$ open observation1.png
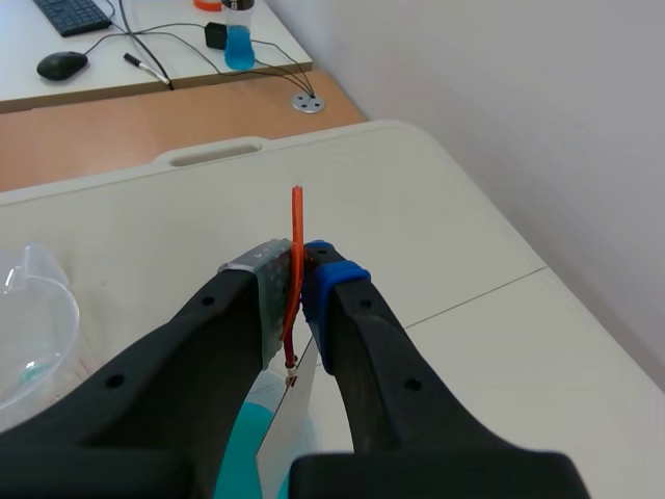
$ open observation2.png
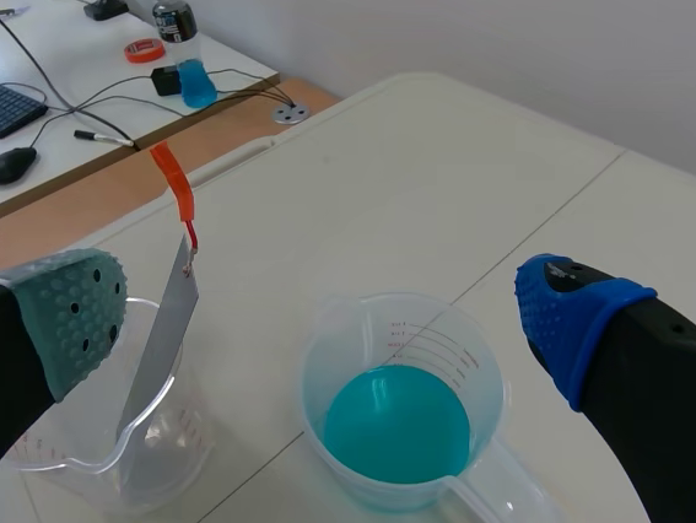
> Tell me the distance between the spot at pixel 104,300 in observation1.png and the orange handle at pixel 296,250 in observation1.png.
The distance is about 28.1 cm.
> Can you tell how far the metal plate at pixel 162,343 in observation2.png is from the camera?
Looks like 21.8 cm.
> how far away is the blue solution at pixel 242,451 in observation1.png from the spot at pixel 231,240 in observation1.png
My estimate is 19.2 cm.
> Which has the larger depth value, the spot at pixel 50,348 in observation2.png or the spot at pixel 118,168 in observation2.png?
Probably the spot at pixel 118,168 in observation2.png.
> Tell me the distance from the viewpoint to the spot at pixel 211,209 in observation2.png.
It's 42.8 cm away.
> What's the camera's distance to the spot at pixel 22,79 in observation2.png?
Maybe 108.9 cm.
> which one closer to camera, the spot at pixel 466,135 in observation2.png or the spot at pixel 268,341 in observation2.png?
The spot at pixel 268,341 in observation2.png is in front.
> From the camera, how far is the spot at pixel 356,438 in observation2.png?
The depth is 25.9 cm.
